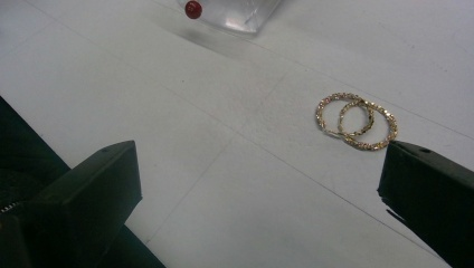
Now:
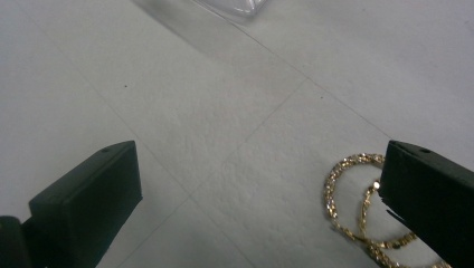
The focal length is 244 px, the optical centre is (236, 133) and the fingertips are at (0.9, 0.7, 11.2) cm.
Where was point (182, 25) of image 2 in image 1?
[213, 44]
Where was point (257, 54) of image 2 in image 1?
[263, 53]
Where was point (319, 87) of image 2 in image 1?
[303, 66]
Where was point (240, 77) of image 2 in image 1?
[255, 67]
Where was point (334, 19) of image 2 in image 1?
[306, 30]
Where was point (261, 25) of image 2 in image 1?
[262, 38]
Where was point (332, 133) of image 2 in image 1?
[315, 87]
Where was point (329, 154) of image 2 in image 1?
[315, 98]
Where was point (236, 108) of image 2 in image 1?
[256, 83]
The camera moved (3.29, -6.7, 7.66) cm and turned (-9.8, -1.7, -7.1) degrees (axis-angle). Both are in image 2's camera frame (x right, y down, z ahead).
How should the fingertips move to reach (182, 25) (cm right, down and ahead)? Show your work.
Same point in image 1: (213, 44)
Lens distortion: small
Without the rotation = (213, 44) rotated by (9.8, 1.7, 7.1) degrees = (233, -9)
Disparity in x = 233 - 182 = 51 px
Pixels from centre = 233 - 236 = -3 px
Depth = (focal length · move right - pixels from centre · move ahead) / disparity = (244 · 3.29 - (-3) · 7.66) / 51 = (802.76 - (-22.98)) / 51 = 825.74 / 51 = 16.2 cm
Right of the camera = (x - centre x) · depth / focal length = (182 - 236) · 16.2 / 244 = -3.6 cm
Down from the camera = (y - centre y) · depth / focal length = (25 - 133) · 16.2 / 244 = -7.2 cm
From the fingertips = (right, down, depth) - fingertips = (-3.6, -7.2, 16.2) - (0.9, 0.7, 11.2) = (-4.5, -7.9, 5.0) cm
If I closed now, would that point be between the fingertips? no
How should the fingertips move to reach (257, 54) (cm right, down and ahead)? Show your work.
Same point in image 1: (263, 53)
Lens distortion: small
Without the rotation = (263, 53) rotated by (9.8, 1.7, 7.1) degrees = (286, 8)
Disparity in y = 8 - 54 = -46 px
Pixels from centre = 8 - 133 = -125 px
Depth = (focal length · move down - pixels from centre · move ahead) / disparity = (244 · (-6.7) - (-125) · 7.66) / (-46) = (-1634.8 - (-957.5)) / (-46) = -677.3 / (-46) = 14.7 cm
Right of the camera = (x - centre x) · depth / focal length = (257 - 236) · 14.7 / 244 = 1.3 cm
Down from the camera = (y - centre y) · depth / focal length = (54 - 133) · 14.7 / 244 = -4.8 cm
From the fingertips = (right, down, depth) - fingertips = (1.3, -4.8, 14.7) - (0.9, 0.7, 11.2) = (0.4, -5.5, 3.5) cm
If I closed now, would that point be between the fingertips? no
